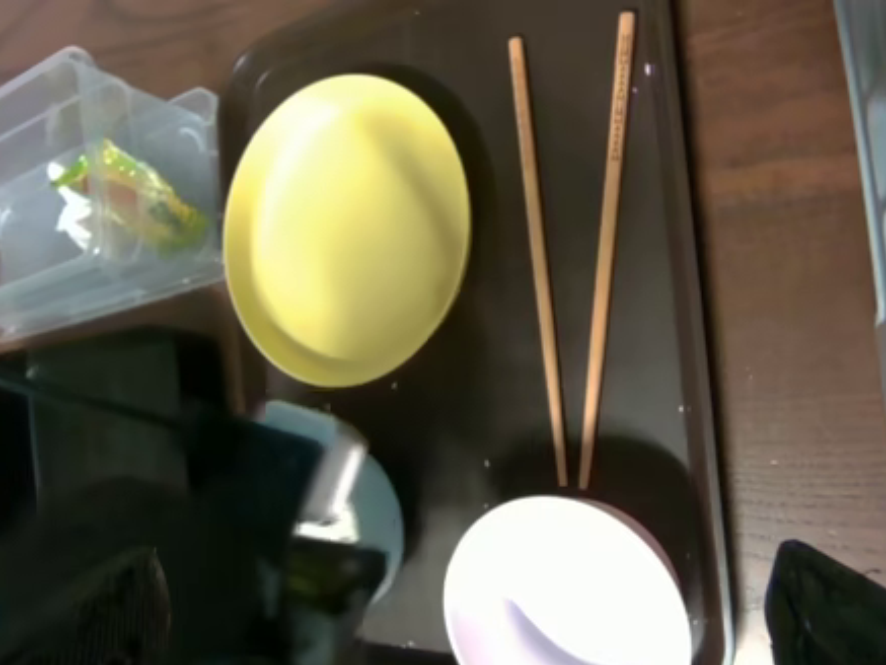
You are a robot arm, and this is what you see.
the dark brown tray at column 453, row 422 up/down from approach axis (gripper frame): down 12 cm
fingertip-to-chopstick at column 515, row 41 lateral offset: right 3 cm
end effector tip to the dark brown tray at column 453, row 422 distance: 28 cm
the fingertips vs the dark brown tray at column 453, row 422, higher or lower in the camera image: lower
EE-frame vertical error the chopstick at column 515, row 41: up 8 cm
